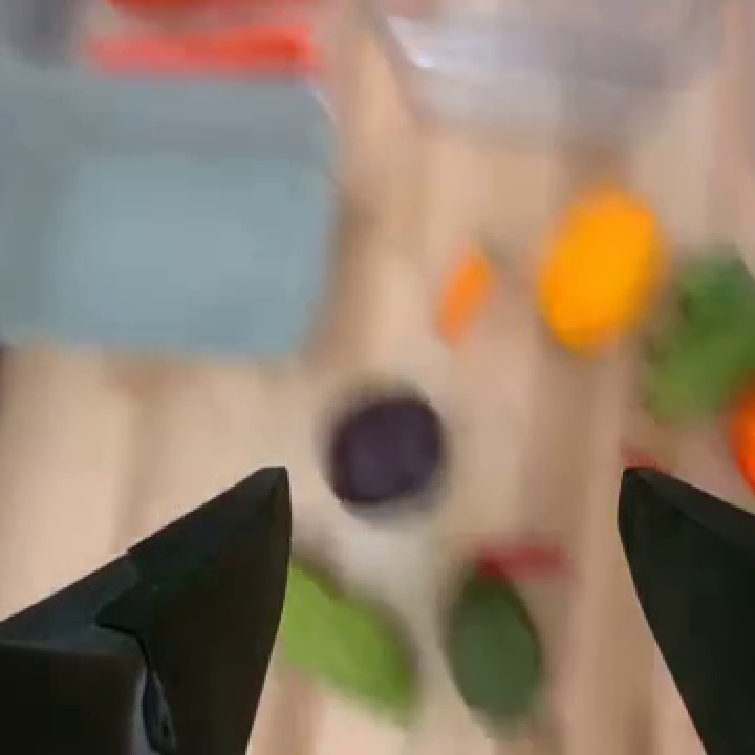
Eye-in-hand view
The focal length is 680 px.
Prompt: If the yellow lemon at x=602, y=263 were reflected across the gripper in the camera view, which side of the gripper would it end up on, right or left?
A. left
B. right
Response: A.

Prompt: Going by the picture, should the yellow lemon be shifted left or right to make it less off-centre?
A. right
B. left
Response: B.

